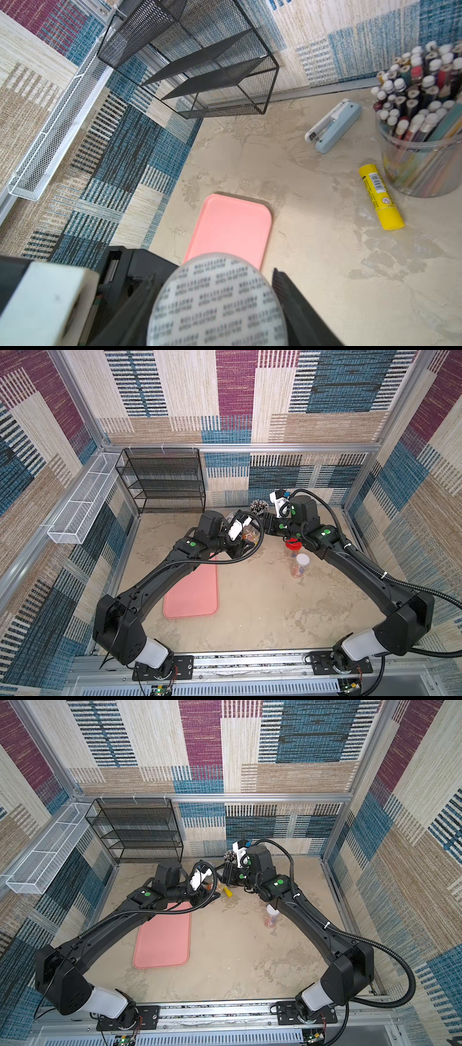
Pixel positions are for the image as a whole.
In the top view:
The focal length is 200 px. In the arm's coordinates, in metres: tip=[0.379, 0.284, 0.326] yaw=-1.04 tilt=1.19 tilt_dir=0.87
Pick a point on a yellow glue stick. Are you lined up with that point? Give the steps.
Yellow glue stick: at (380, 197)
Spot straight below the gripper: (352, 310)
Offset right in the image ≈ 0.089 m
Offset up in the image ≈ 0.131 m
Image right, in the arm's axes = (cos(yaw), sin(yaw)) = (cos(-1.04), sin(-1.04)) = (0.506, -0.862)
Image up, in the arm's axes = (-sin(yaw), cos(yaw)) = (0.862, 0.506)
Move = offset right · image right + offset up · image up = 0.089 · (0.506, -0.862) + 0.131 · (0.862, 0.506) = (0.158, -0.010) m
New position = tip + move = (0.379, 0.284) + (0.158, -0.010) = (0.537, 0.274) m
Distance to move = √(0.158² + (-0.010)²) = 0.158 m
Lined up (within 0.02 m)? 0.158 ≥ 0.02, so no
